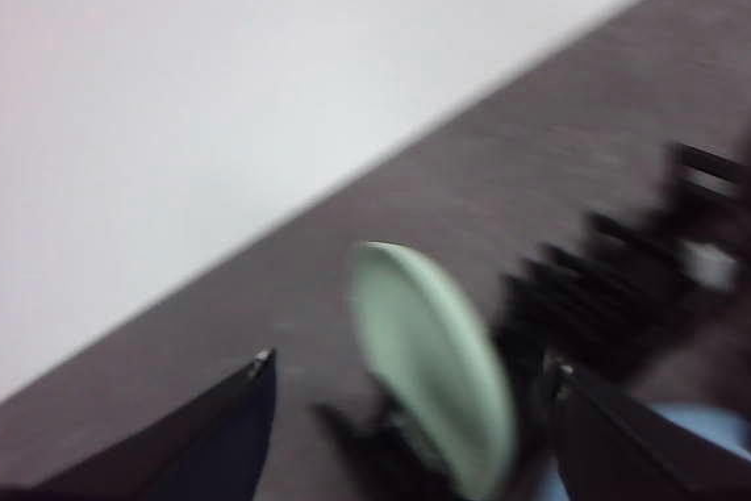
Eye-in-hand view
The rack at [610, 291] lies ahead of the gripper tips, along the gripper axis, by 305 millimeters.
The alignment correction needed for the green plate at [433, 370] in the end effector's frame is 18 millimeters to the right and 177 millimeters down.
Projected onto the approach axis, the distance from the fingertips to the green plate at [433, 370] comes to 286 millimeters.
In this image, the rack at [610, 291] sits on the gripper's right.
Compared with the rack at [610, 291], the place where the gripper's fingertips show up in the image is lower.
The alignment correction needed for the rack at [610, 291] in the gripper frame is 155 millimeters to the right and 119 millimeters down.
